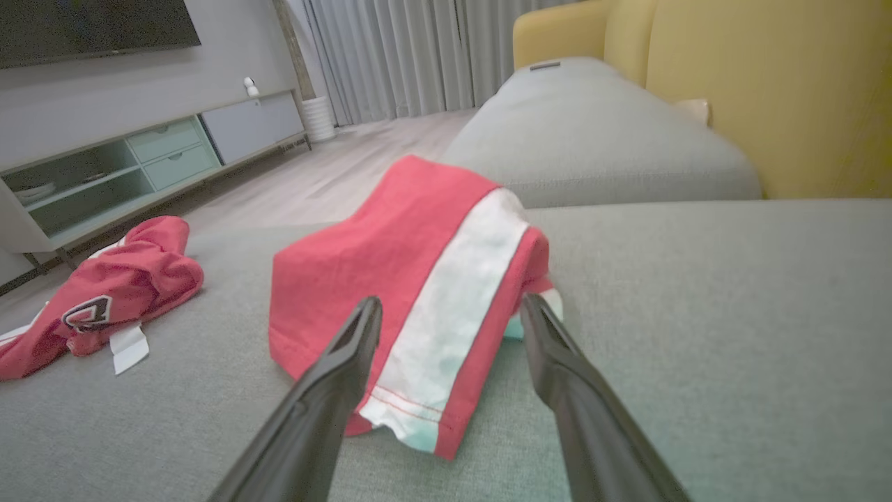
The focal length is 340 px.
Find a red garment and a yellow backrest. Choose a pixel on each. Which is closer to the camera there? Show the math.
Red garment: at (134, 281), depth ≈ 28.6 cm
Yellow backrest: at (785, 60), depth ≈ 46.6 cm
Depths: 28.6 < 46.6
Closer: red garment
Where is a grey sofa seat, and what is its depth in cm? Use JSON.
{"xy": [729, 312], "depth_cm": 19.1}
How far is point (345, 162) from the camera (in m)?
2.374
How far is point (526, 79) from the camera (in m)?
1.502
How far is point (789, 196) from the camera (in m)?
0.470
